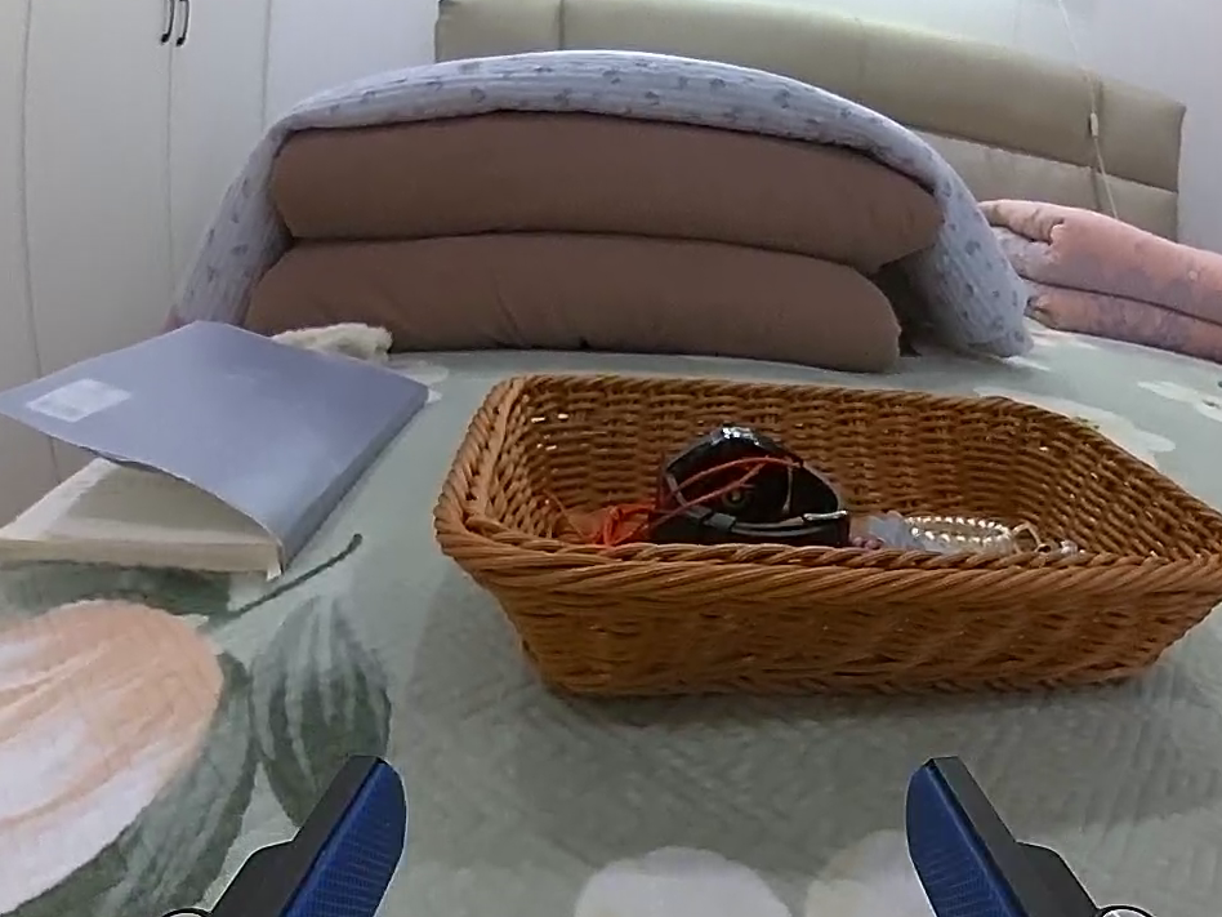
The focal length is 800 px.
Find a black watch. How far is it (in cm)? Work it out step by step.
Position in the image: (743, 490)
Opposite edges: (658, 485), (832, 487)
Size in pixels = sqrt((832 - 658)^2 + (487 - 485)^2) = 174 px
Physical size ≈ 6.4 cm
Depth = focal length * physical size / size in pixels = 800 * 6.4 / 174 = 29.4 cm
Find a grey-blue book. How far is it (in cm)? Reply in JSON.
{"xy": [214, 406], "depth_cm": 36.6}
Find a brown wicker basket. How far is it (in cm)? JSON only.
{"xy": [846, 626], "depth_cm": 22.9}
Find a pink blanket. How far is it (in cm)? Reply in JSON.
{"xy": [1155, 284], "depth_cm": 116.9}
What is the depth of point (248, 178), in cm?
60.5
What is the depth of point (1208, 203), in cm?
178.6
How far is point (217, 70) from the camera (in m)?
1.382
